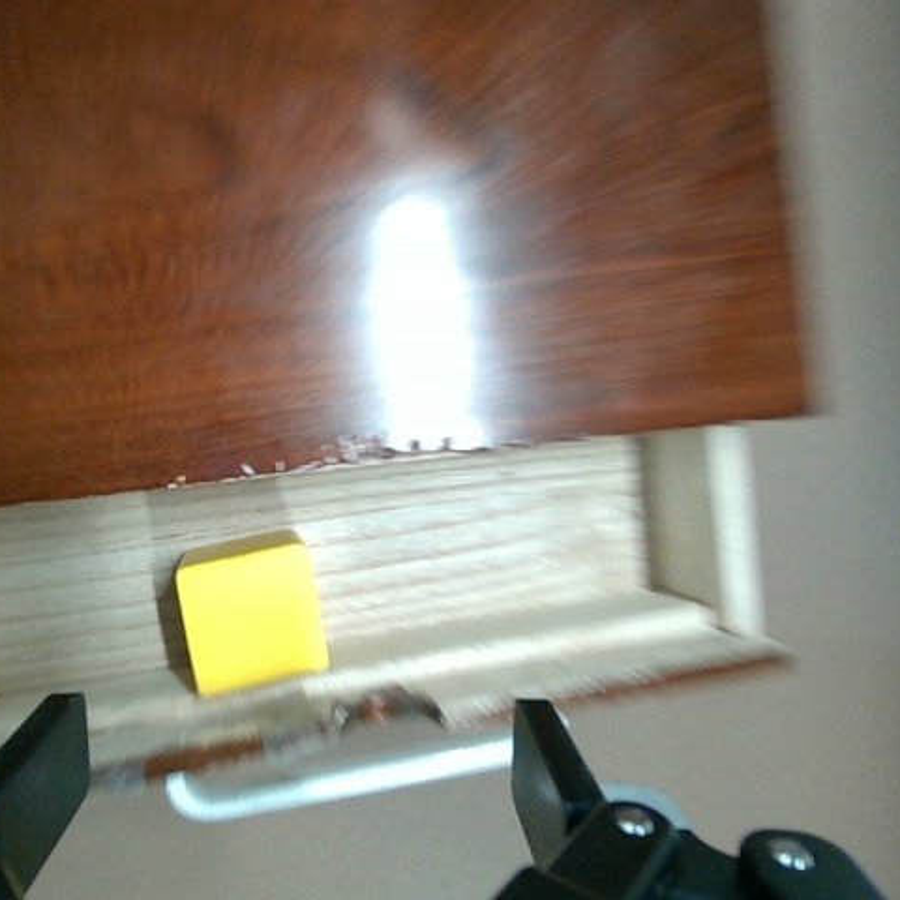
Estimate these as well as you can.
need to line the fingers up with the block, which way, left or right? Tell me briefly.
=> That's left.
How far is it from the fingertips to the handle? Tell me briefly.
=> My estimate: 5.8 inches.
